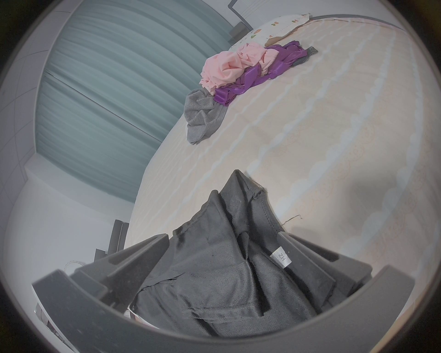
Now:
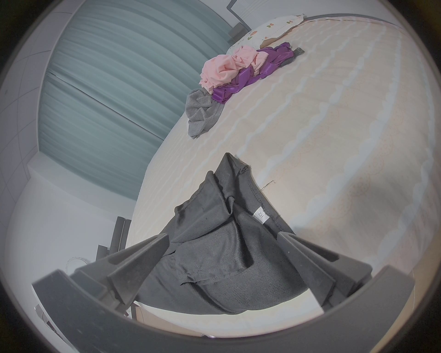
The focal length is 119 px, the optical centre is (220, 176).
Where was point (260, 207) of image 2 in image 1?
[281, 248]
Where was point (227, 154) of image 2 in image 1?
[236, 171]
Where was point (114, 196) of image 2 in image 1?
[112, 198]
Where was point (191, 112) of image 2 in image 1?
[191, 116]
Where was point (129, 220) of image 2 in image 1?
[126, 224]
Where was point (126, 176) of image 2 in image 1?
[124, 179]
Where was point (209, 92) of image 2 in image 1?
[211, 93]
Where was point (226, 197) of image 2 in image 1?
[238, 232]
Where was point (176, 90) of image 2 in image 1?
[175, 91]
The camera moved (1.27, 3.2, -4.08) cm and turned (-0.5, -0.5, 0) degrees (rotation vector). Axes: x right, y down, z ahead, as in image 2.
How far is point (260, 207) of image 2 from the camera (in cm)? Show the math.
In image 1: (281, 248)
Lens distortion: too large to triangulate
Depth by eye ≈ 14.1 cm
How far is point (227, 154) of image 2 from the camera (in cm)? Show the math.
In image 1: (236, 171)
Lens distortion: small
With the camera's turn undone = (236, 171) rotated by (0.5, 0.5, 0) degrees = (237, 170)
Parallax in y = 170 − 154 = 16 px
Pixels from centre = 170 − 176 = -6 px
Depth = (focal length × move down − pixels from centre × move ahead) / parallax = (119 × 3.2 − (-6) × (-4.08)) / 16 = (380.8 − 24.48) / 16 = 356.32 / 16 = 22.3 cm
